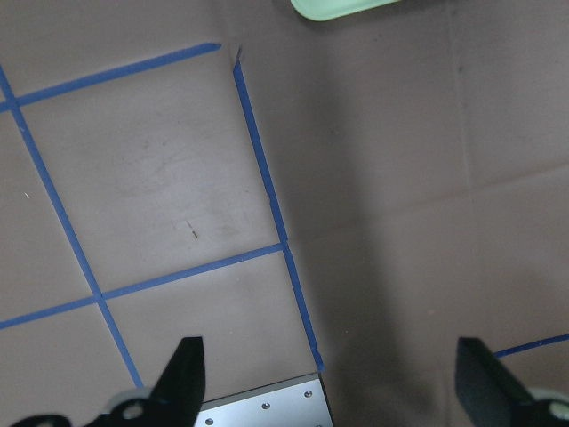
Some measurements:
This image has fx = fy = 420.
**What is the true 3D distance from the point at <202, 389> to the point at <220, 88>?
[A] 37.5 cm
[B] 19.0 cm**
[A] 37.5 cm

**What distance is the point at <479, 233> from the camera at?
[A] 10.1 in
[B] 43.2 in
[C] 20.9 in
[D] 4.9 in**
[C] 20.9 in

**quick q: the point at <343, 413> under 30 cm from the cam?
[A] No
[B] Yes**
[A] No

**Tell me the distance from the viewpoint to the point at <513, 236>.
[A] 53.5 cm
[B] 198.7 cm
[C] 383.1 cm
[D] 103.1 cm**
[A] 53.5 cm

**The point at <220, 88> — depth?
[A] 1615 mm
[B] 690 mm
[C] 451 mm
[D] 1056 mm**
[C] 451 mm

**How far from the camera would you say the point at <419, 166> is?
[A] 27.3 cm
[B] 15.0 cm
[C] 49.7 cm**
[C] 49.7 cm

